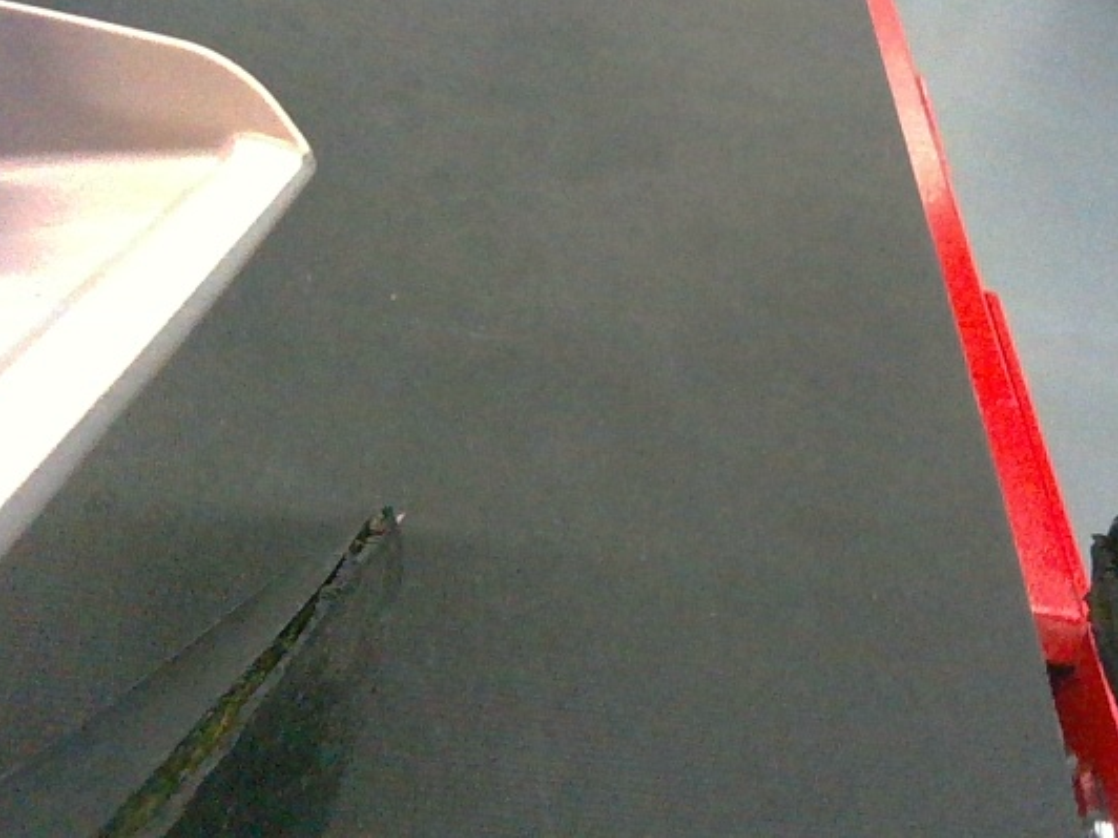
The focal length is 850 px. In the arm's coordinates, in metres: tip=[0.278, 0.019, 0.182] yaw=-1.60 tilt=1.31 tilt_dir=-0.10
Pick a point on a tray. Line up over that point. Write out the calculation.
Tray: at (125, 187)
Going straight down, the gripper lands: below the image
Offset right in the image ~ -0.147 m
Offset up in the image ~ 0.138 m
Image right, in the arm's axes = (cos(yaw), sin(yaw)) = (cos(-1.60), sin(-1.60)) = (-0.029, -1.000)
Image up, in the arm's axes = (-sin(yaw), cos(yaw)) = (1.000, -0.029)
Move = offset right * image right + offset up * image up = -0.147 * (-0.029, -1.000) + 0.138 * (1.000, -0.029) = (0.142, 0.143) m
New position = tip + move = (0.278, 0.019) + (0.142, 0.143) = (0.420, 0.162) m
Distance to move = sqrt(0.142**2 + 0.143**2) = 0.202 m
Lined up already (within 0.02 m)? 0.202 >= 0.02, so no
